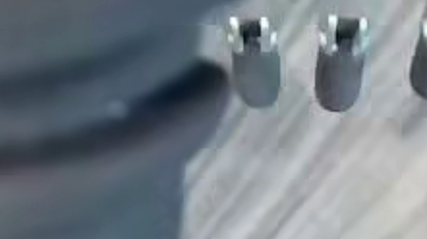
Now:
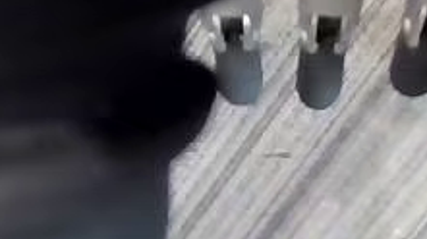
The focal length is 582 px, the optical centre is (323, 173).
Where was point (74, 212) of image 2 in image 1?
on the gripper
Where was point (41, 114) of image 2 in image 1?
on the gripper
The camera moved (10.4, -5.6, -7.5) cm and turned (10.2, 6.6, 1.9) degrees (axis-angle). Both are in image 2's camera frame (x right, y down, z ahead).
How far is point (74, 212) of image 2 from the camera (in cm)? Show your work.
Match in image 1: it moves with the camera, so can't triangulate
Depth by eye ≈ 4.8 cm
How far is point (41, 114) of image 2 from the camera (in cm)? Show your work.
Match in image 1: it moves with the camera, so can't triangulate
Depth by eye ≈ 4.3 cm
